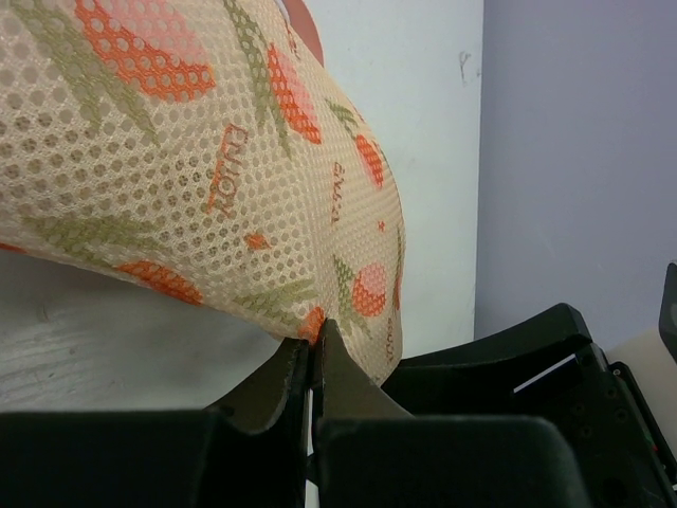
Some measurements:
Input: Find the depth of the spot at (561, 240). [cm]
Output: about 63.6 cm
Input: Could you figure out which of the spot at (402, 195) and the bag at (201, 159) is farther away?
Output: the spot at (402, 195)
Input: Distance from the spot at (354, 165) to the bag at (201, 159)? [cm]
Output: about 6.7 cm
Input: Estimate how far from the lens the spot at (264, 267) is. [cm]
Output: about 11.6 cm
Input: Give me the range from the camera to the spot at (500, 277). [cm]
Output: about 68.9 cm
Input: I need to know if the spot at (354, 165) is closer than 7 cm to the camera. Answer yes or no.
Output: no
